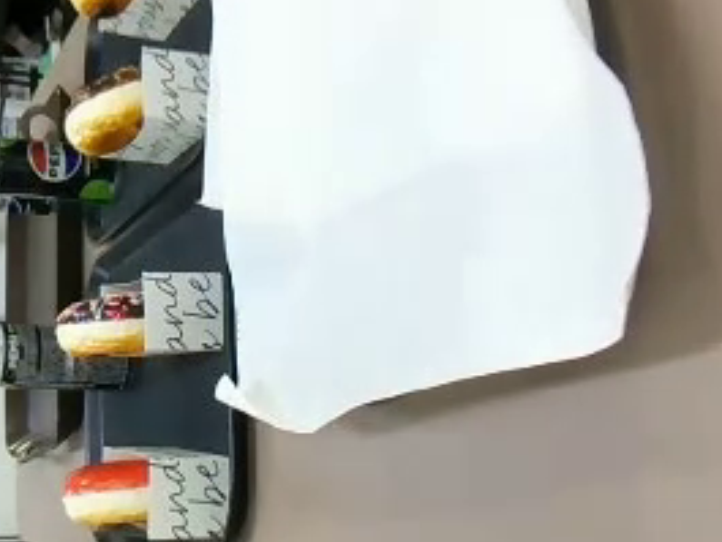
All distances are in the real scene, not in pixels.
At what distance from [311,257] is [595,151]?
0.681 feet

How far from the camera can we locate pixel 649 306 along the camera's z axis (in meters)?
0.315

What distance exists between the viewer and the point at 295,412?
463 millimetres

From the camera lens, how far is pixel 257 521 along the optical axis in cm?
57.8

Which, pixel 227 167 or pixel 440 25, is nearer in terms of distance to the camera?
pixel 440 25

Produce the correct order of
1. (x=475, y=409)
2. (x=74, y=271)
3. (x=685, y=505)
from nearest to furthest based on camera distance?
(x=685, y=505) → (x=475, y=409) → (x=74, y=271)

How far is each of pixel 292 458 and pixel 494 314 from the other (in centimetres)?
22.9

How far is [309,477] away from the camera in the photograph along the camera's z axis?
520mm

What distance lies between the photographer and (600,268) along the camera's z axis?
293 mm

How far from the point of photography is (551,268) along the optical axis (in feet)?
1.059

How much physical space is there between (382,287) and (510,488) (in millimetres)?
102

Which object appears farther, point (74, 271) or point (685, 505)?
point (74, 271)

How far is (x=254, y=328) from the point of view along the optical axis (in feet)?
1.696

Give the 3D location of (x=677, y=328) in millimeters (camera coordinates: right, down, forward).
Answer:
(101, 17, 305)

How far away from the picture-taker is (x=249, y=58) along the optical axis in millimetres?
532

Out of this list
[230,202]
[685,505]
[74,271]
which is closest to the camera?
[685,505]

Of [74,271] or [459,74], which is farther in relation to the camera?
[74,271]

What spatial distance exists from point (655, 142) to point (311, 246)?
0.675 feet

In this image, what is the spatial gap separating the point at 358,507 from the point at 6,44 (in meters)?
2.675

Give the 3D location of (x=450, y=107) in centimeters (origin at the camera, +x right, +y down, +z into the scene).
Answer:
(3.6, -6.3, 38.1)

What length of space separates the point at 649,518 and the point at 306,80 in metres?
0.266

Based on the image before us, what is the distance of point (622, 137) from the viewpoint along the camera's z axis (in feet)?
0.910

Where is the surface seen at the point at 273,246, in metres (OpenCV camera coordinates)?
(-0.044, -0.013, 0.509)
